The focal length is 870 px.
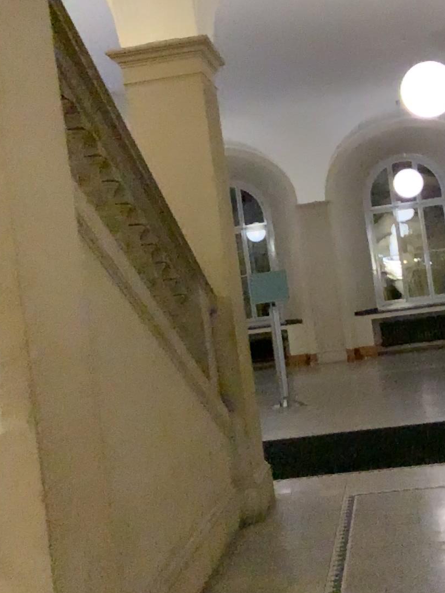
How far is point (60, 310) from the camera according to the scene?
2.77 meters

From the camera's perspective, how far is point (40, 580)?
256 centimetres

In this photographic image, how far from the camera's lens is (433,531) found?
4.95 meters

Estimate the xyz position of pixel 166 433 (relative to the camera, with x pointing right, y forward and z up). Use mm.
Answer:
(-283, 4532, -698)

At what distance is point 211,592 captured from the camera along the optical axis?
4466 mm

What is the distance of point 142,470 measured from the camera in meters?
4.06

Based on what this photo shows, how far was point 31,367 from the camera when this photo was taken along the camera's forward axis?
266 centimetres

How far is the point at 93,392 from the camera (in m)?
3.28

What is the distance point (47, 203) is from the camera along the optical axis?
2.85 metres

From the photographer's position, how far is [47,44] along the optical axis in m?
3.07
